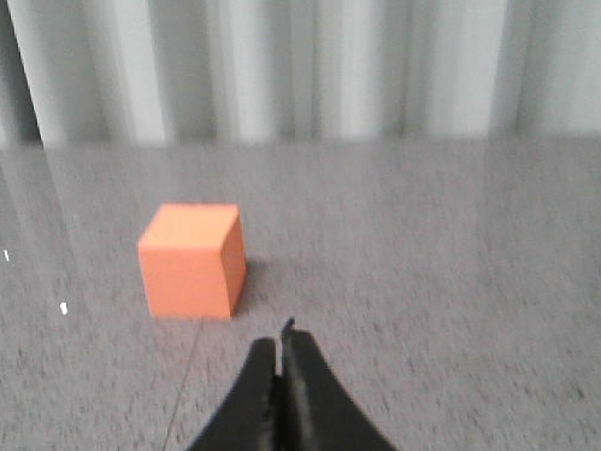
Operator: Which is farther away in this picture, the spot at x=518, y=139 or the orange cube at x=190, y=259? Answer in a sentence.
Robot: Of the spot at x=518, y=139 and the orange cube at x=190, y=259, the one with the larger depth is the spot at x=518, y=139.
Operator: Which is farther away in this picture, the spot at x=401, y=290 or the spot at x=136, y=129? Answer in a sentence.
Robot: Of the spot at x=401, y=290 and the spot at x=136, y=129, the one with the larger depth is the spot at x=136, y=129.
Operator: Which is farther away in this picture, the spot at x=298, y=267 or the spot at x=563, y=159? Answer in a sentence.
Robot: Of the spot at x=298, y=267 and the spot at x=563, y=159, the one with the larger depth is the spot at x=563, y=159.
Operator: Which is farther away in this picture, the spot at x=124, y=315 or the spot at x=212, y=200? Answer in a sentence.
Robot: Of the spot at x=124, y=315 and the spot at x=212, y=200, the one with the larger depth is the spot at x=212, y=200.
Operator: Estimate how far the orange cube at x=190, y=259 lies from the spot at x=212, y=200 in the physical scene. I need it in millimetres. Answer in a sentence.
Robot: The spot at x=212, y=200 and the orange cube at x=190, y=259 are 191 millimeters apart.
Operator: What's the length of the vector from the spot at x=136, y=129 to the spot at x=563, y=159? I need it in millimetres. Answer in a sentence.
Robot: The Euclidean distance from the spot at x=136, y=129 to the spot at x=563, y=159 measures 498 millimeters.
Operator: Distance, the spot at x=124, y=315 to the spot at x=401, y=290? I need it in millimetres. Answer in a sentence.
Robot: Measured in 3D, the distance from the spot at x=124, y=315 to the spot at x=401, y=290 is 208 millimeters.
